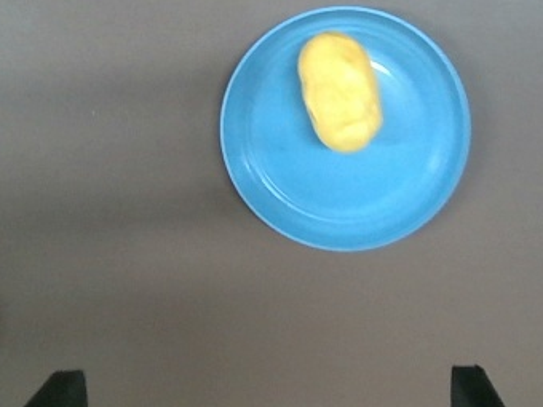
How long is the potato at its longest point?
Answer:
~8.9 centimetres
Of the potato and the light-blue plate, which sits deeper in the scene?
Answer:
the light-blue plate
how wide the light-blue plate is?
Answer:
~19.6 centimetres
